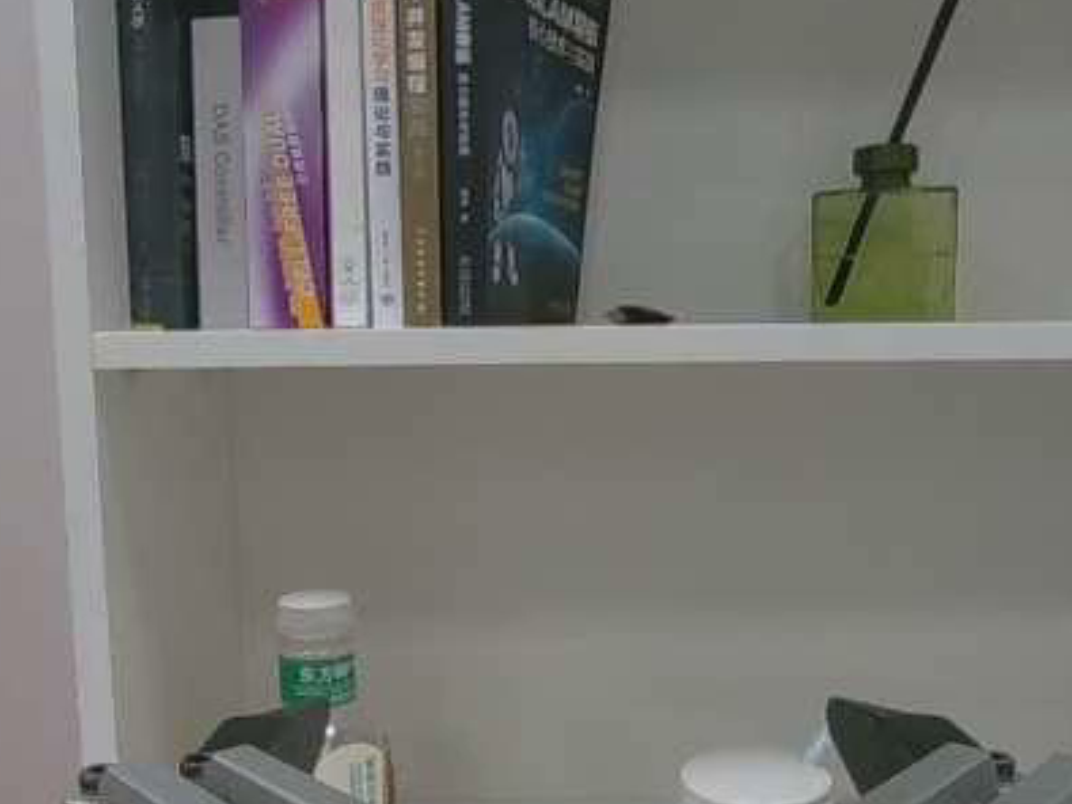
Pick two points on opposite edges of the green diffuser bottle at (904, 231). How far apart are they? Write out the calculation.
True size ≈ 8.9 cm
Endpoints: (812, 230), (955, 233)
Apparent size = sqrt((955 - 812)^2 + (233 - 230)^2) = 143 px
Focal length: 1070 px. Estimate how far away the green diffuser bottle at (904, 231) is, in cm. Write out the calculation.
Depth = focal length * true size / apparent size = 1070 * 8.9 / 143 = 66.6 cm
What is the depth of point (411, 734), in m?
0.793
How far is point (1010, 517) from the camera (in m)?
0.772
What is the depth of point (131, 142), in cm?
56.4
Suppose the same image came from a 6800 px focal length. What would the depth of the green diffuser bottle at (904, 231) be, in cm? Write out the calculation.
Depth = focal length * true size / apparent size = 6800 * 8.9 / 143 = 423.2 cm
